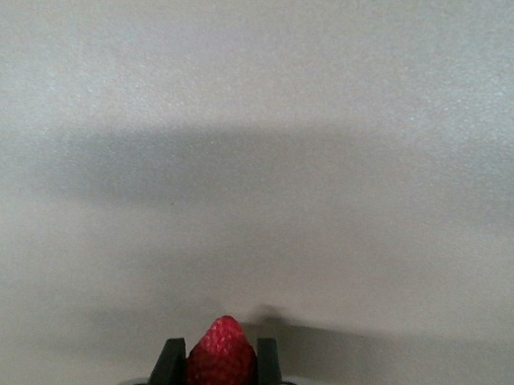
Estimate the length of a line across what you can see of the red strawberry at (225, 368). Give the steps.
Physical size ~ 2.6 cm
Edges: (185, 370), (255, 368)
Apparent size = sqrt((255 - 185)**2 + (370 - 368)**2) = 70 px
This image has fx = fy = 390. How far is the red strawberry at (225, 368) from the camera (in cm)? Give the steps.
Depth = focal length * physical size / apparent size = 390 * 2.6 / 70 = 14.5 cm
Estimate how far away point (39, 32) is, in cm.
16.6
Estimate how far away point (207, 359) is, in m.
0.142
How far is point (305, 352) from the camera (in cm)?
16.7
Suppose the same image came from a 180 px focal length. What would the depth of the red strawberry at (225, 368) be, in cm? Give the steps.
Depth = focal length * physical size / apparent size = 180 * 2.6 / 70 = 6.7 cm
